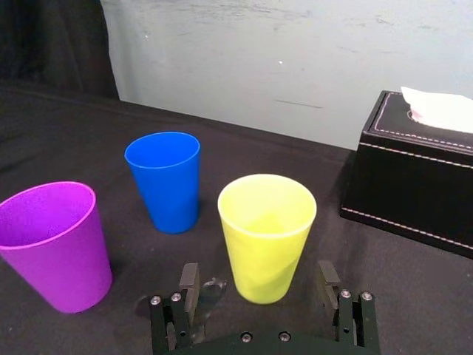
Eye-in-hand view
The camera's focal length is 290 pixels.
Prompt: Do you know how wide the blue cup at pixel <166, 180> is? Reply in plain English.
Response: Something like 5.3 centimetres.

Prompt: the purple cup at pixel <55, 245> vs the blue cup at pixel <166, 180>, which is further away
Reply in plain English.
Response: The blue cup.

Prompt: Sanity check: how long is the blue cup at pixel <166, 180> really? Reply in plain English.
Response: Best guess, 9.4 centimetres.

